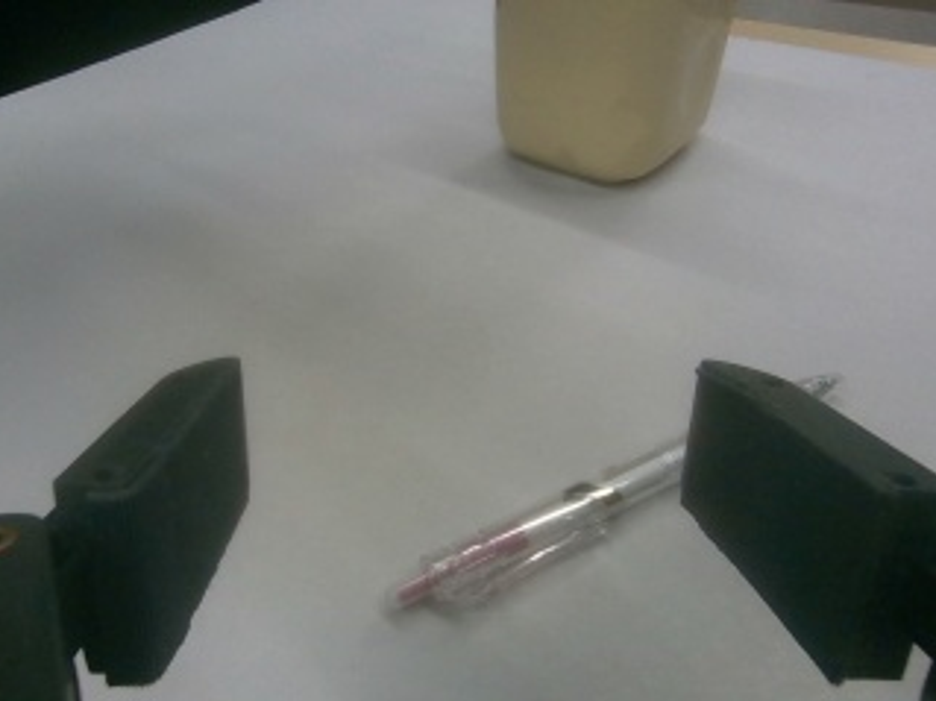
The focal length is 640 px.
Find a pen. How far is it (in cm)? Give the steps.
Pixel: (550, 535)
Endpoints: (529, 510), (554, 562)
Size in pixels = √((554 − 529)² + (562 − 510)²) = 58 px
Actual size ≈ 1.5 cm
Distance = focal length × actual size / size in pixels = 640 × 1.5 / 58 = 16.6 cm
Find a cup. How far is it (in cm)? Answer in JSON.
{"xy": [608, 89], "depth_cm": 25.9}
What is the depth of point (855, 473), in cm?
6.8
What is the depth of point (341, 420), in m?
0.208
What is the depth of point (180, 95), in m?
0.425
